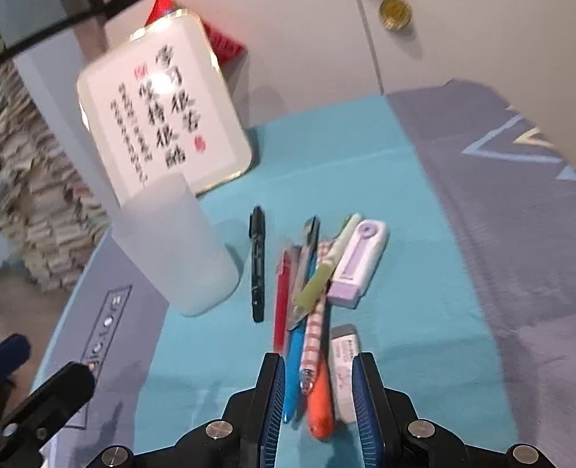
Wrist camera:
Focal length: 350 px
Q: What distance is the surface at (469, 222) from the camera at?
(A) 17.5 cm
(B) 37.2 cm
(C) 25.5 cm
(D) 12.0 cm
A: (C)
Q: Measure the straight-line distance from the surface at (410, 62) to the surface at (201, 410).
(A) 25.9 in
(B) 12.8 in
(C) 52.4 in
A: (A)
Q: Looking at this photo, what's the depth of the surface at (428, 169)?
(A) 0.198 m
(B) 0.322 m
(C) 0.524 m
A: (B)
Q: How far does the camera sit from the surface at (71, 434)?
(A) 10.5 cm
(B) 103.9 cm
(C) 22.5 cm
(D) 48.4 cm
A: (C)
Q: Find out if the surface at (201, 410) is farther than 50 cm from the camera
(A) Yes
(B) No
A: (B)
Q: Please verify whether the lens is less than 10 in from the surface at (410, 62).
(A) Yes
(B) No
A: (B)
